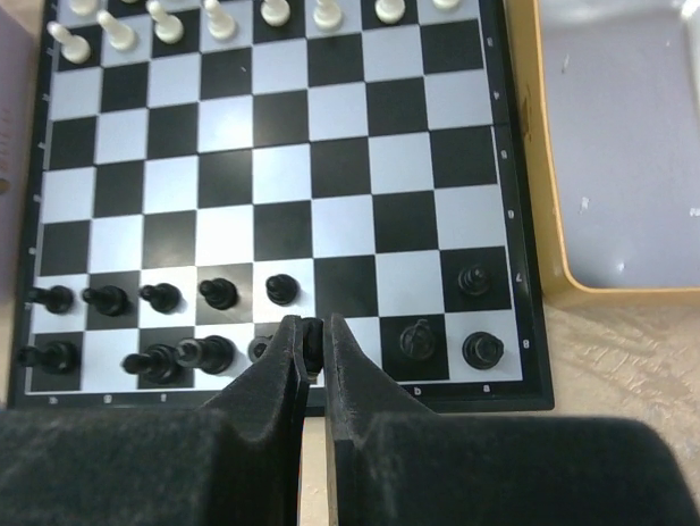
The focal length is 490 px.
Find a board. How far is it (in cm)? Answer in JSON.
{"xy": [297, 151], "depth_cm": 26.5}
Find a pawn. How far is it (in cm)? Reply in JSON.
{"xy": [167, 27], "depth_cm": 28.8}
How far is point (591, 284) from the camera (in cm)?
24.2
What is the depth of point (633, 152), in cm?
25.2
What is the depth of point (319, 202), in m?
0.258
